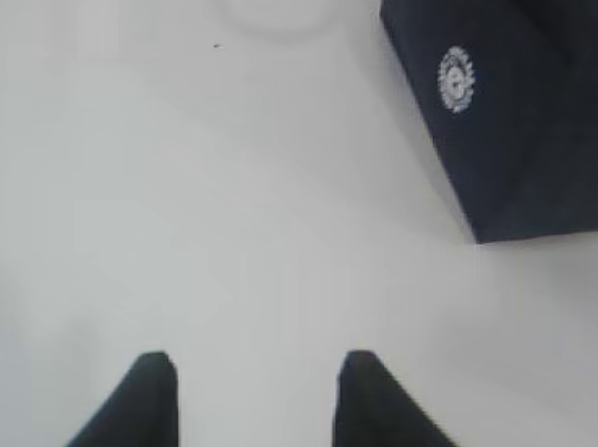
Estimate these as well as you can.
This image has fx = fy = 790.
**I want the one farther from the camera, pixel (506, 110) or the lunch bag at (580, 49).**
pixel (506, 110)

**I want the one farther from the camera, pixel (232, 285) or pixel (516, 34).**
pixel (232, 285)

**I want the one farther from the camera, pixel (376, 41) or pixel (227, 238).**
pixel (376, 41)

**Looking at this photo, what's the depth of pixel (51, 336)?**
13 in

